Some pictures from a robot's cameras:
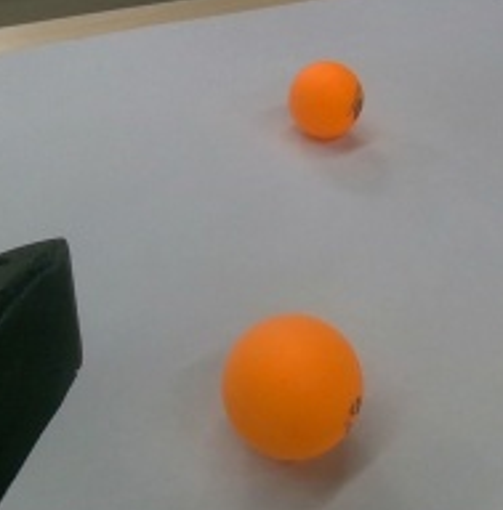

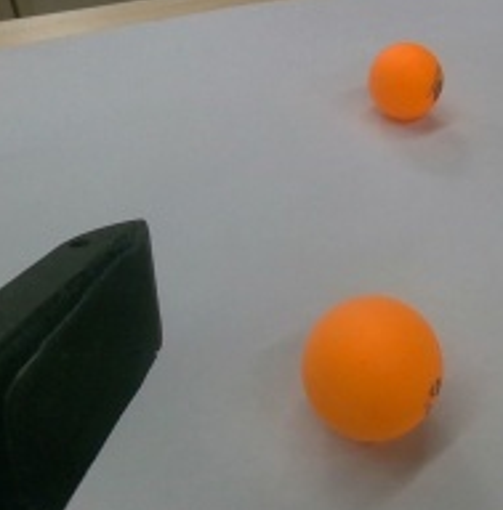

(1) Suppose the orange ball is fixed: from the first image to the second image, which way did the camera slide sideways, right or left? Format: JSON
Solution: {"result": "left"}
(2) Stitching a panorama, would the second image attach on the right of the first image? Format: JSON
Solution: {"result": "no"}
